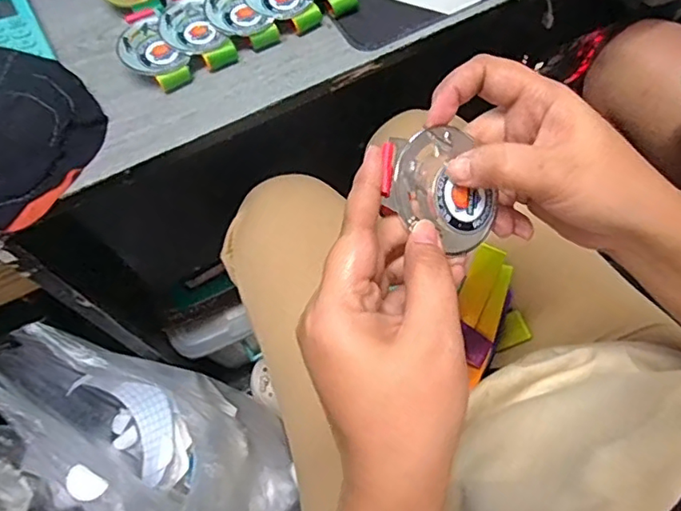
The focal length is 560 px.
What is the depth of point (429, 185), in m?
0.272
